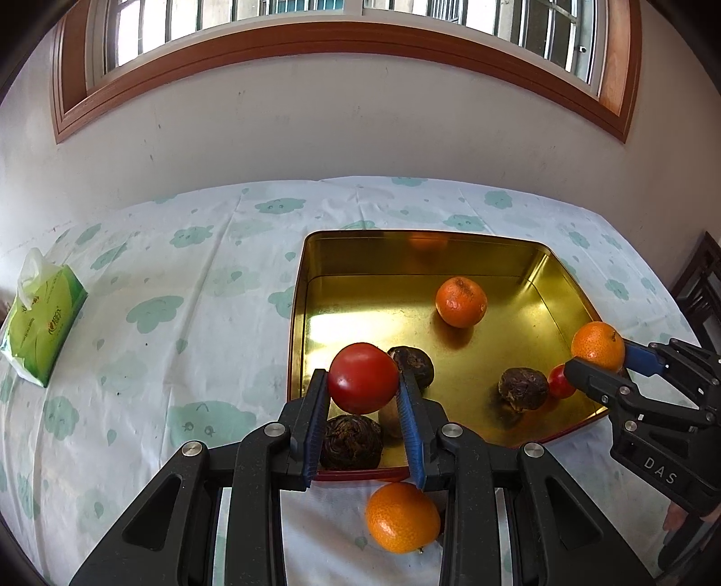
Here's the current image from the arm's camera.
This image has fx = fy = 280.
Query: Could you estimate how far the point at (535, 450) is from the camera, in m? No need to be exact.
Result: Around 0.06 meters.
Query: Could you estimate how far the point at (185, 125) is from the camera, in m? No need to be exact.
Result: Around 0.38 meters.
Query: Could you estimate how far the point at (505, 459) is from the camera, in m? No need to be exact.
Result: Around 0.07 meters.
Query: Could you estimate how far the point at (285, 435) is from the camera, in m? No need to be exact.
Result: Around 0.07 meters.
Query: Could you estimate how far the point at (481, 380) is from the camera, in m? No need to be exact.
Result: Around 0.19 meters.
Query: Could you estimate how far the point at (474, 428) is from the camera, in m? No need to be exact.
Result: Around 0.16 meters.
